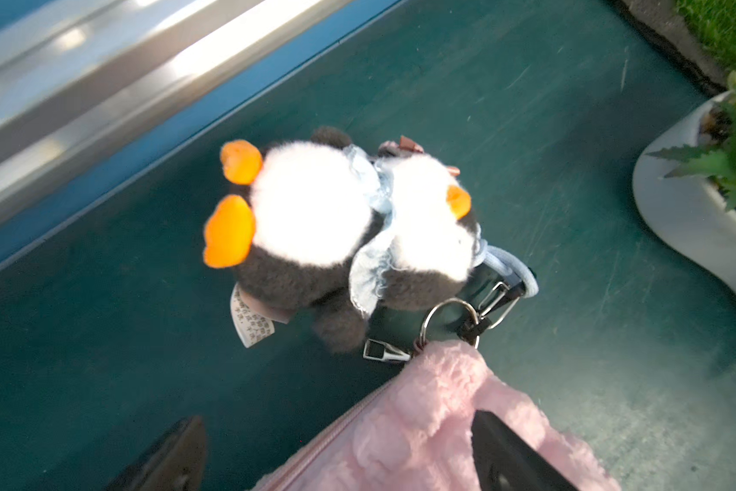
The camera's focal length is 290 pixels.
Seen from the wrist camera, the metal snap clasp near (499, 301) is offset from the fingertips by 0.087 metres to the right.
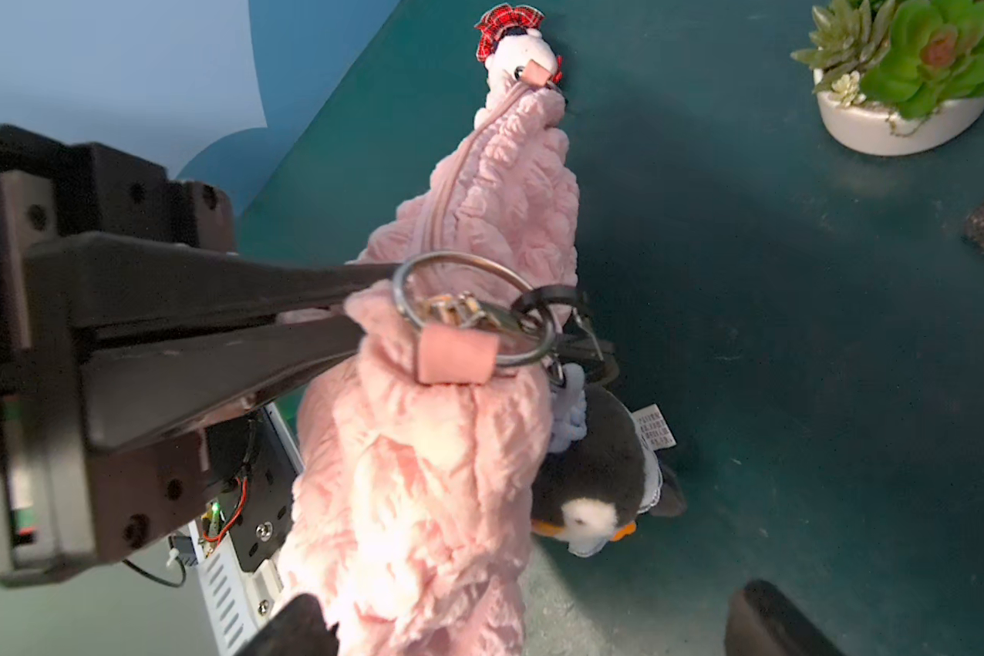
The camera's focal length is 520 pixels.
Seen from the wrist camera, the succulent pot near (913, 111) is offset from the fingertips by 0.181 metres to the right.
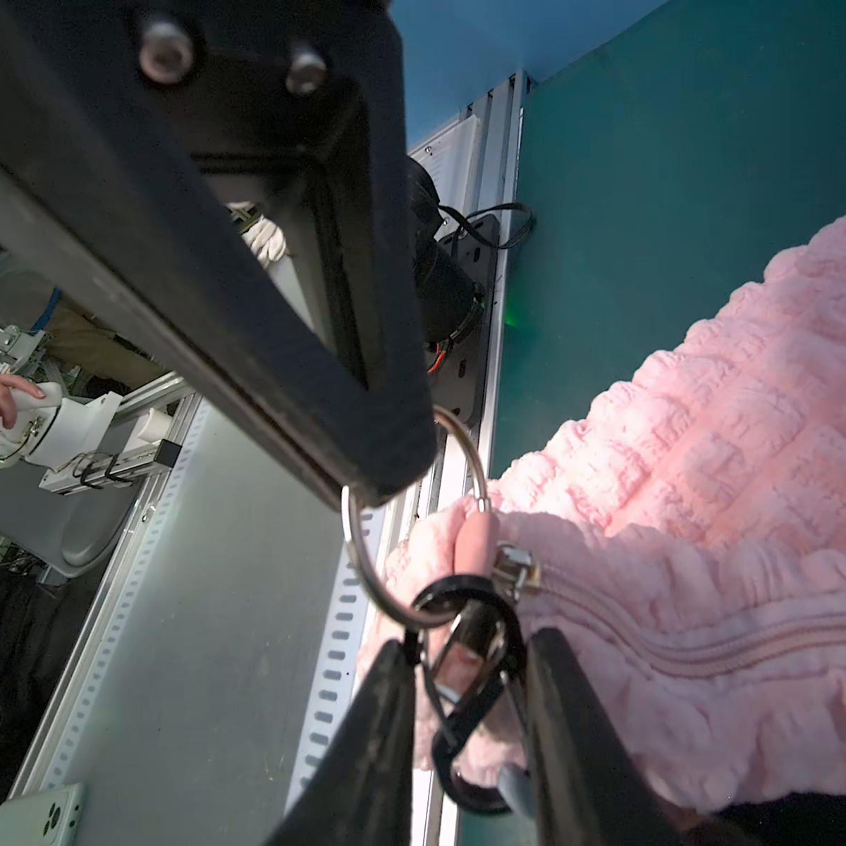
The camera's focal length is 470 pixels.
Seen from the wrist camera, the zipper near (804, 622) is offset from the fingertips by 0.089 metres to the right.
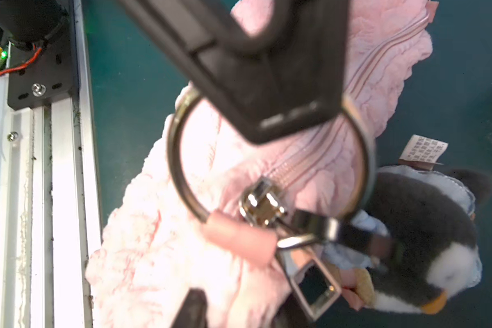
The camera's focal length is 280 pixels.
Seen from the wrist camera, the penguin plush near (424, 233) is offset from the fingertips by 0.097 metres to the right.
